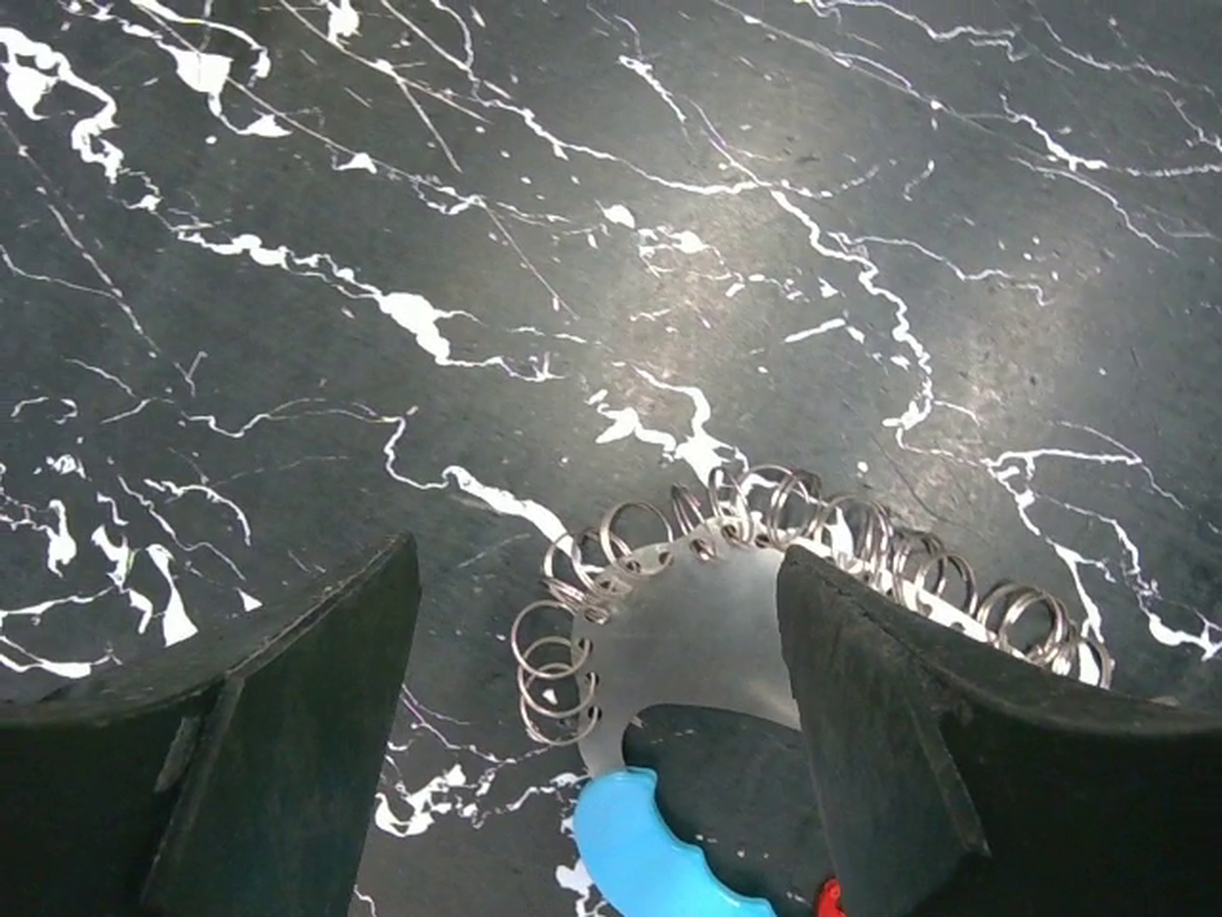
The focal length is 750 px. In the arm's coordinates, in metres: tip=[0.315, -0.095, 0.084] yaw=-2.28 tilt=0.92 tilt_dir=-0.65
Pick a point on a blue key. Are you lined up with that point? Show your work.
Blue key: pixel (650, 866)
Where the gripper would land if it went straight down: (612, 539)
Error right in the picture ~ 0.011 m
Error up in the picture ~ -0.091 m
Picture right, in the arm's axes = (cos(yaw), sin(yaw)) = (cos(-2.28), sin(-2.28)) = (-0.651, -0.759)
Picture up, in the arm's axes = (-sin(yaw), cos(yaw)) = (0.759, -0.651)
Move = error right * picture right + error up * picture up = 0.011 * (-0.651, -0.759) + (-0.091) * (0.759, -0.651) = (-0.076, 0.051) m
Goal = tip + move = (0.315, -0.095) + (-0.076, 0.051) = (0.239, -0.044) m
Length of the move = sqrt((-0.076)**2 + 0.051**2) = 0.092 m
Lined up (within 0.02 m)? 0.092 >= 0.02, so no
